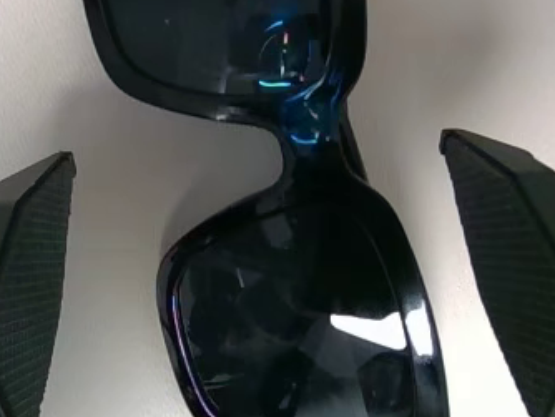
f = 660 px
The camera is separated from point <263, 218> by 125mm.
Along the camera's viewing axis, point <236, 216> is 126mm out.
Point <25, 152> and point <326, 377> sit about 74mm from each other.
